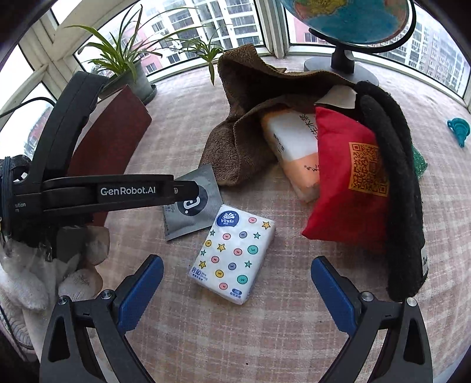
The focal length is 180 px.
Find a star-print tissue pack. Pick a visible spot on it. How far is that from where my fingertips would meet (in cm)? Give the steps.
Where the fingertips would meet: pixel (238, 254), depth: about 12.9 cm
Star-print tissue pack: pixel (226, 266), depth: about 13.7 cm
Ahead = object depth - fingertip depth = 13.7 - 12.9 = 0.8 cm
Right of the fingertips: about -0.9 cm
Down from the fingertips: about 1.2 cm
Straight-line distance = sqrt(ahead^2 + right^2 + down^2) = sqrt(0.8^2 + (-0.9)^2 + 1.2^2) = 1.7 cm
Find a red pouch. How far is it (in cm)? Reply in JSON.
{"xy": [349, 213], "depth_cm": 10.2}
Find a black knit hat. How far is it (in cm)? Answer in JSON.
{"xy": [380, 113], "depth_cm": 7.8}
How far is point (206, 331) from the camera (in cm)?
14.1
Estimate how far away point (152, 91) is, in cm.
36.9
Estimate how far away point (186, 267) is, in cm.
17.3
